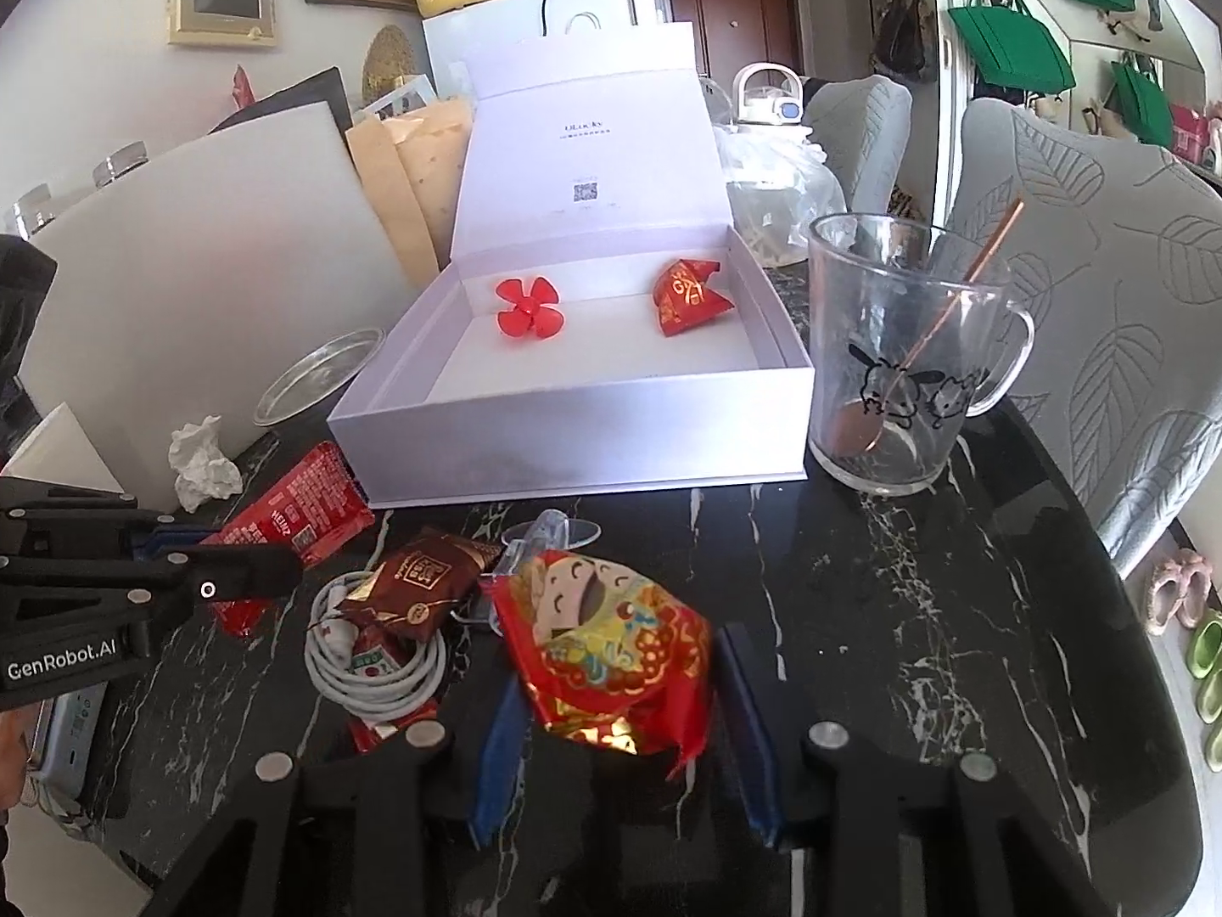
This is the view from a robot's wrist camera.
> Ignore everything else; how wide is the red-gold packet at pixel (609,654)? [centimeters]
About 4.5 cm.
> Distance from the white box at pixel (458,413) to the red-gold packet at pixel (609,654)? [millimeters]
It comes to 148 mm.
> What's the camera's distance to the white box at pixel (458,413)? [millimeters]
The camera is 213 mm from the white box at pixel (458,413).
